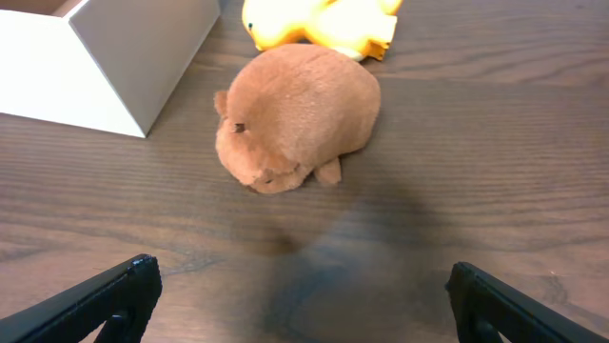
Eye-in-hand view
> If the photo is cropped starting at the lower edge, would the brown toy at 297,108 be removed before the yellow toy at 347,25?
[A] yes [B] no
[A] yes
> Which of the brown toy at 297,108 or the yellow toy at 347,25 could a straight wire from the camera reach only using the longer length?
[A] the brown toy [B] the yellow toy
[B] the yellow toy
